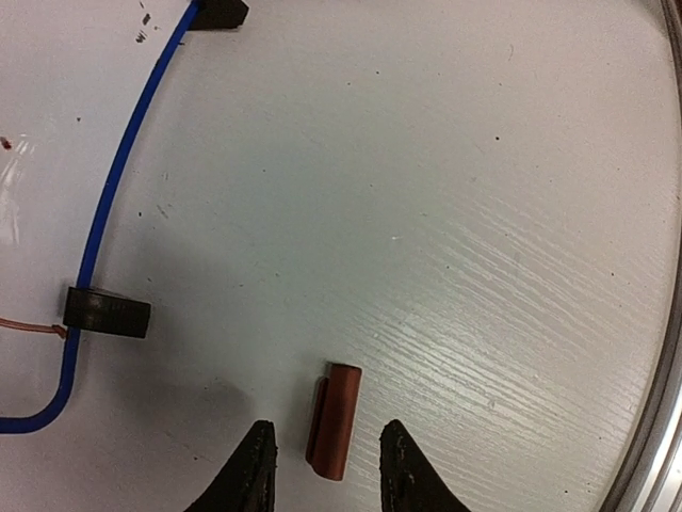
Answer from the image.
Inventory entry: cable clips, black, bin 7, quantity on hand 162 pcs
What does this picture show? It shows a small reddish-brown piece on a pale, marked surface in front of two dark gripper fingertips, with a blue cable to the left.
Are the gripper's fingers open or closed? The gripper's fingers are open, with a gap between them.
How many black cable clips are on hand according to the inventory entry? The entry lists 162 pieces on hand.
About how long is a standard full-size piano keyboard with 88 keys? A standard 88-key piano keyboard is about 1.2 metres long.
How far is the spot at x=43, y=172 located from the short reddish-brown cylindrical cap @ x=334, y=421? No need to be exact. The estimated distance from the short reddish-brown cylindrical cap @ x=334, y=421 to the spot at x=43, y=172 is 13 cm.
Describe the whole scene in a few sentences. A pale, speckled surface fills most of the view, with a small reddish-brown piece lying on it between two dark gripper fingertips. On the left, a blue cable curves along the surface through black clip-like pieces, and a thin reddish-brown strand reaches in from the edge. A curved metallic rim runs down the right side.
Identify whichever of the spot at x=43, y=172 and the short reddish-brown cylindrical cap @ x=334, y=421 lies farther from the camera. Of the spot at x=43, y=172 and the short reddish-brown cylindrical cap @ x=334, y=421, the more remote from the camera is the short reddish-brown cylindrical cap @ x=334, y=421.
